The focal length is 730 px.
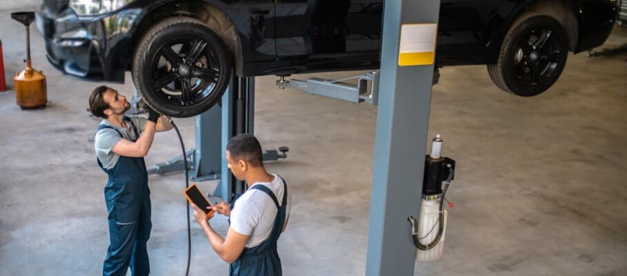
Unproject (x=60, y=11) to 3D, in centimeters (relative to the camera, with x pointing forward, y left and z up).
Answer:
(389, 135, 68)

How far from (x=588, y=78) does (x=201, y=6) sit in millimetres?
8459

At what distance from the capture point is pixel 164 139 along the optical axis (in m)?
7.79

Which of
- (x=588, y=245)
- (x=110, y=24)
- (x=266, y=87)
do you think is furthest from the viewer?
(x=266, y=87)

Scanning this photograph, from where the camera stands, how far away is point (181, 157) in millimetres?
6980

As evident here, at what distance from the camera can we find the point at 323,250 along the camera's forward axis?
5.48 m

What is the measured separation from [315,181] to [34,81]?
384 cm

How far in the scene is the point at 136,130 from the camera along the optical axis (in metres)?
4.52

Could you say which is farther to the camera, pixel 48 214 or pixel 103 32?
pixel 48 214

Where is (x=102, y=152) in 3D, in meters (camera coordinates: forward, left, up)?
(4.26, 1.23, -0.08)

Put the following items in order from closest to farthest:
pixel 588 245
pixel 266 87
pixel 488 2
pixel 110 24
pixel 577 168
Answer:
pixel 110 24 → pixel 488 2 → pixel 588 245 → pixel 577 168 → pixel 266 87

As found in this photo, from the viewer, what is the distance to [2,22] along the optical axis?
44.3ft

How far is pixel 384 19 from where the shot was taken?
346 centimetres

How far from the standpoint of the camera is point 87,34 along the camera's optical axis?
384 centimetres

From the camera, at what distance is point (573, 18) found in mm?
5207

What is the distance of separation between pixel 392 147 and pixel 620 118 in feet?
21.4

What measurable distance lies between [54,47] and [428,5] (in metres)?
2.02

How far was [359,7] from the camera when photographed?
430cm

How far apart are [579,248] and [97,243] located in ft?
12.1

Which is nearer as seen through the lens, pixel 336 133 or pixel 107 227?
pixel 107 227

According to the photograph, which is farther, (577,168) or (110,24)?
(577,168)

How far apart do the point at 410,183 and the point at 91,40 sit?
6.00 feet

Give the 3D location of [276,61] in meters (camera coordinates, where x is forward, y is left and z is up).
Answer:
(4.23, 0.22, 0.44)
